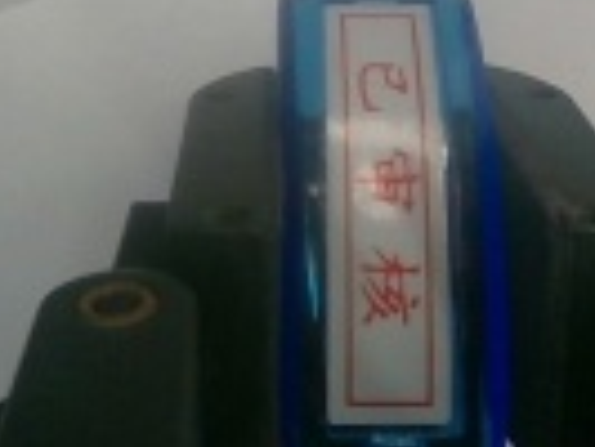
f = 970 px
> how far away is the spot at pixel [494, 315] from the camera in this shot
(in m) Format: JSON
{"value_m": 0.089}
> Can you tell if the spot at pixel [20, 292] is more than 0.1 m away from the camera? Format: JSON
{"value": true}
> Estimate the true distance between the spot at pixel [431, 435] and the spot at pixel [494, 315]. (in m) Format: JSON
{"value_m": 0.012}
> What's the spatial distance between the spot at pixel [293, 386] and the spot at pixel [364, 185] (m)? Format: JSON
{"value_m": 0.019}
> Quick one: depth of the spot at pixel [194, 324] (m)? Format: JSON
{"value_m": 0.071}
